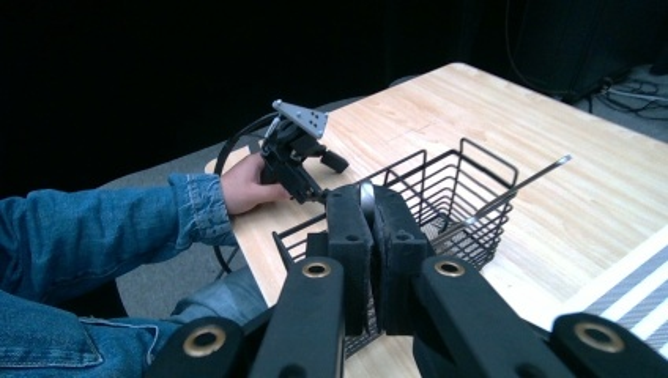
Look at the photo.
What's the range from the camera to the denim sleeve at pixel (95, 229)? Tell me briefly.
16.2 in or so.
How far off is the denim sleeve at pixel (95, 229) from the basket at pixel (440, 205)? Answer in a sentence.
My estimate is 17.1 in.
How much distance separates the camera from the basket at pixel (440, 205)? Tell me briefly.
Maybe 17.9 in.
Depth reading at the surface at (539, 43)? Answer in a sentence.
The depth is 59.7 in.
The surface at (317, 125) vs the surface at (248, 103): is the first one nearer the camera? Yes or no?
Yes
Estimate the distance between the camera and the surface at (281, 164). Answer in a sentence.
It's roughly 17.0 in from the lens.
